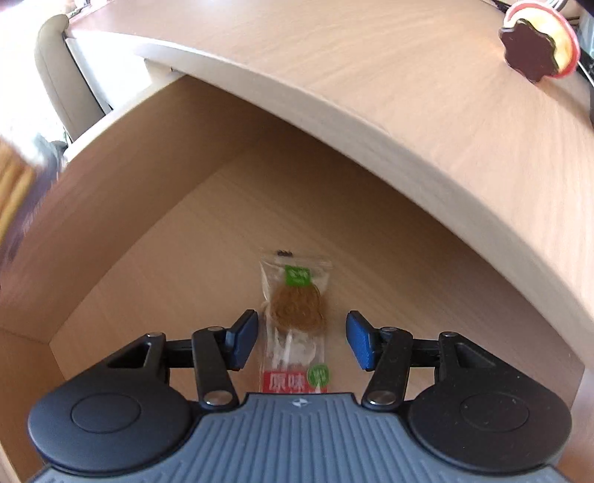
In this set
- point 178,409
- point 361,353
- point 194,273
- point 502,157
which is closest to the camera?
point 178,409

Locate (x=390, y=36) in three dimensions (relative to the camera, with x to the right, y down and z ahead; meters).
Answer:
(0.046, -0.113, 0.106)

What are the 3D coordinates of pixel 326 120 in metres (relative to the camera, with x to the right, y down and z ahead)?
(0.008, -0.043, 0.083)

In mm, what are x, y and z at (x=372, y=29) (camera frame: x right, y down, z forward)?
(37, -120, 109)

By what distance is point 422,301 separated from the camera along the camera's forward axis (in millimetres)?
174

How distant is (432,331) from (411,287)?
1.36 inches

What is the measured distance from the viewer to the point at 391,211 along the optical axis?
0.202m

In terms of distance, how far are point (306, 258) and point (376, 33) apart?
5.84 inches

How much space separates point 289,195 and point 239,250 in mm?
57

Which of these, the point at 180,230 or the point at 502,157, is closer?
the point at 502,157

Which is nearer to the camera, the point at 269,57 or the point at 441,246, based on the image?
the point at 269,57

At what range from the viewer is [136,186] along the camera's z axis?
165 mm

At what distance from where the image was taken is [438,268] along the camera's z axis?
183 millimetres

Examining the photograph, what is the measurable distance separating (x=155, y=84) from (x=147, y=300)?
0.149 metres

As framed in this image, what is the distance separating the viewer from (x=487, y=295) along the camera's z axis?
6.87 inches

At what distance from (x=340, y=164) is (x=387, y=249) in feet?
0.271

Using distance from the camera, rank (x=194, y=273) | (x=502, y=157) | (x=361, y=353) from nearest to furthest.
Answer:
1. (x=502, y=157)
2. (x=361, y=353)
3. (x=194, y=273)

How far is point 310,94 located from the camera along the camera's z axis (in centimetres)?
8.0

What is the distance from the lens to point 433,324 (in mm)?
168

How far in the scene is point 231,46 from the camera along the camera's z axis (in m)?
0.099

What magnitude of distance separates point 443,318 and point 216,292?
156 mm

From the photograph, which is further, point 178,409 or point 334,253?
point 334,253

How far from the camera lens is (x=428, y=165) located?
0.229 ft
